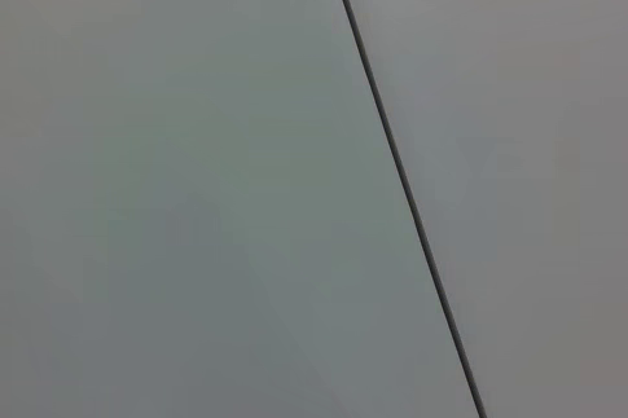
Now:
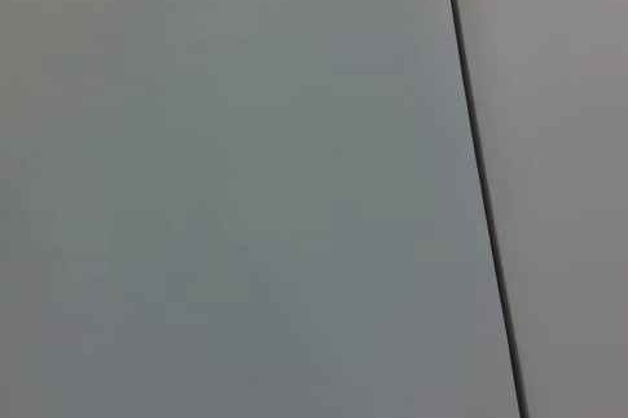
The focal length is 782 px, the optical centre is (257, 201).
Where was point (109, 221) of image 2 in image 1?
[62, 177]
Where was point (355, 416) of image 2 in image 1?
[302, 301]
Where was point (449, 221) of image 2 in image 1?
[354, 131]
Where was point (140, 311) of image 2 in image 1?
[105, 248]
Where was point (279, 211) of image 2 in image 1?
[210, 145]
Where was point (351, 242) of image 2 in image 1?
[276, 162]
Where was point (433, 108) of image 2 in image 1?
[325, 37]
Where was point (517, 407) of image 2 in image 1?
[430, 271]
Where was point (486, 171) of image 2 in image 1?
[377, 85]
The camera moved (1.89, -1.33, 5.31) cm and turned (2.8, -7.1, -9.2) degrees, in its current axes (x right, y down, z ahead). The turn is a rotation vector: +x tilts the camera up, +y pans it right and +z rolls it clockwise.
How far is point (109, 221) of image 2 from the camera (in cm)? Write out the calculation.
In image 1: (62, 177)
Lens distortion: small
Without the rotation = (62, 177) rotated by (-2.8, 7.1, 9.2) degrees = (165, 193)
Disparity in x = 165 − 109 = 56 px
Pixels from centre = 165 − 257 = -92 px
Depth = (focal length × move right − pixels from centre × move ahead) / disparity = (782 × 1.89 − (-92) × 5.31) / 56 = (1477.98 − (-488.52)) / 56 = 1966.5 / 56 = 35.1 cm
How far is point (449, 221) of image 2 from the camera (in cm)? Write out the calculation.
In image 1: (354, 131)
Lens distortion: small
Without the rotation = (354, 131) rotated by (-2.8, 7.1, 9.2) degrees = (461, 193)
Disparity in y = 193 − 221 = -28 px
Pixels from centre = 193 − 201 = -8 px
Depth = (focal length × move down − pixels from centre × move ahead) / disparity = (782 × (-1.33) − (-8) × 5.31) / (-28) = (-1040.06 − (-42.48)) / (-28) = -997.58 / (-28) = 35.6 cm
